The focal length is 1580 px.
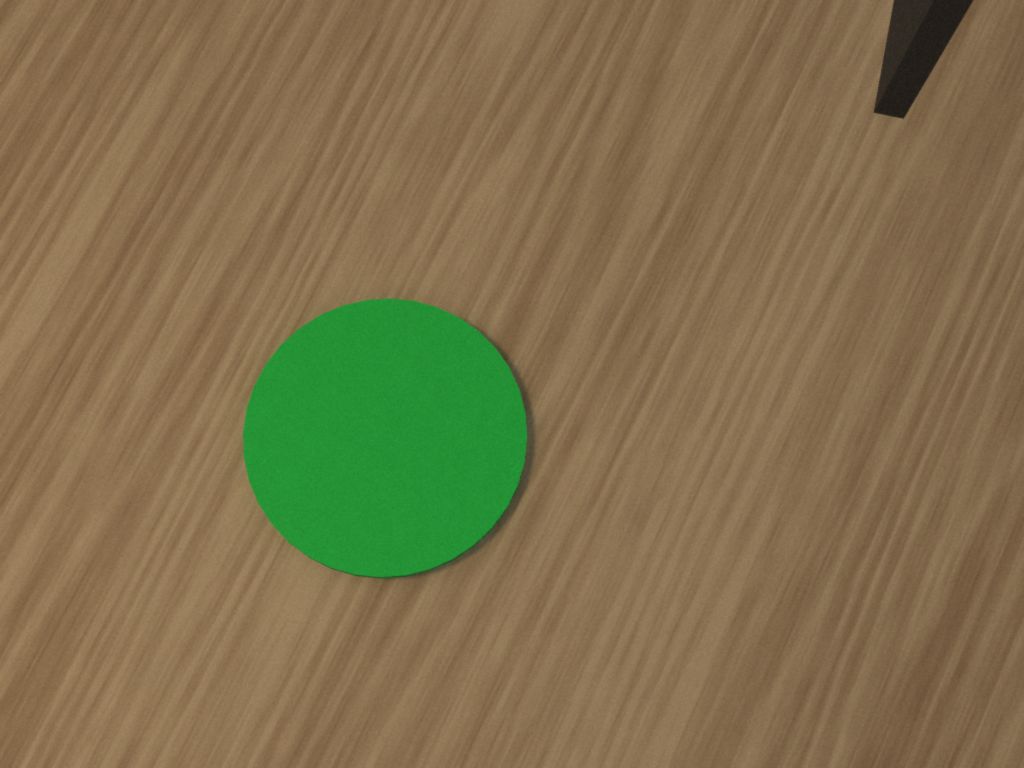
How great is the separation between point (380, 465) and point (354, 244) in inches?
2.89

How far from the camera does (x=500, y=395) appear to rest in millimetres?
488

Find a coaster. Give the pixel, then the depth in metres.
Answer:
(385,438), 0.485 metres

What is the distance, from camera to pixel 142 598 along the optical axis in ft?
1.57

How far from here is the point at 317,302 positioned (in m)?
0.50

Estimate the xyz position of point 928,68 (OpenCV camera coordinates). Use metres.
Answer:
(0.101, -0.077, 0.383)

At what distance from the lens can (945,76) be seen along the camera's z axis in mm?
516

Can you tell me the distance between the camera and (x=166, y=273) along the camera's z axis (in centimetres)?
50.2

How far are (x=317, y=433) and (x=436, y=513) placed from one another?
1.76 inches

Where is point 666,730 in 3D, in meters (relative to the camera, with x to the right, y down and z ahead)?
(0.046, 0.103, 0.468)

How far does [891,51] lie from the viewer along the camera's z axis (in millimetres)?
403

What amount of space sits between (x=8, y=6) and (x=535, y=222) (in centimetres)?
19.1

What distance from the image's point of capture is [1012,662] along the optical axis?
0.47 m

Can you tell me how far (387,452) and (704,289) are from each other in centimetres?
11.3

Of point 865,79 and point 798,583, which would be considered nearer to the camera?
point 798,583

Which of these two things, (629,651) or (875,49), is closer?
(629,651)

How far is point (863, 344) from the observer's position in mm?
495
